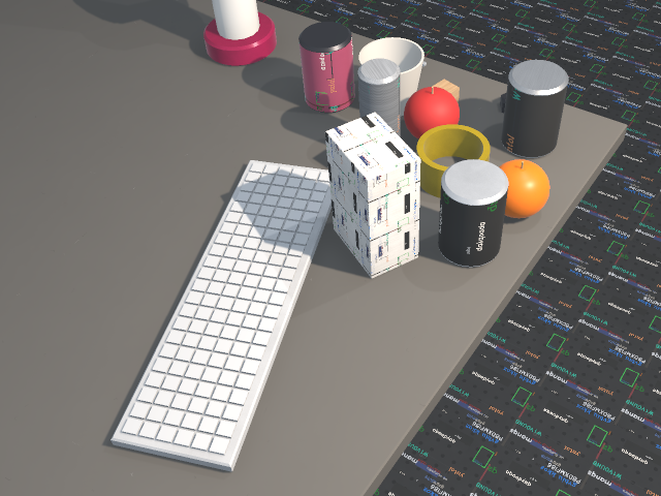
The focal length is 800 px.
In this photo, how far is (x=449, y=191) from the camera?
877 millimetres

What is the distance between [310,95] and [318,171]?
0.15 metres

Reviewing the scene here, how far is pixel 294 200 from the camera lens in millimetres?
1016

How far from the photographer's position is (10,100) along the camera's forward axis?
4.046 feet

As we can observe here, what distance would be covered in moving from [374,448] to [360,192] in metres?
0.27

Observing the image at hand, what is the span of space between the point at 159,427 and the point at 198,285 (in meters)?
0.18

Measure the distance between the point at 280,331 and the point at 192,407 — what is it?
0.423 feet

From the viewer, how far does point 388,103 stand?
100.8 centimetres

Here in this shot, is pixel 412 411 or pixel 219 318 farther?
pixel 219 318

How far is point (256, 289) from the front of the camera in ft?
3.03

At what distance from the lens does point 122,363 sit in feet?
2.90

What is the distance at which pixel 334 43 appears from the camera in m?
1.08

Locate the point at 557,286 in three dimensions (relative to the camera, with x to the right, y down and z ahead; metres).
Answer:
(0.581, 0.099, 2.045)

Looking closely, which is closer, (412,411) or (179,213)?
(412,411)

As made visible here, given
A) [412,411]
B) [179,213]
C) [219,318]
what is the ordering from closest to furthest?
[412,411]
[219,318]
[179,213]

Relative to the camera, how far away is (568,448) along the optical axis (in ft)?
5.71

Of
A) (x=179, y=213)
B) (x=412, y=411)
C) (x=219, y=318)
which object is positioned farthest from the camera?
(x=179, y=213)

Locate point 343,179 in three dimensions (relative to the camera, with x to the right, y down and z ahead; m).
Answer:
(0.014, -0.077, 0.892)

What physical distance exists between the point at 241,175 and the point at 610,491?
1102 millimetres

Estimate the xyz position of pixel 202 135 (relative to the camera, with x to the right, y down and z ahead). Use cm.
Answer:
(-18.3, -16.1, 114.4)

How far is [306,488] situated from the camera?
2.524 feet
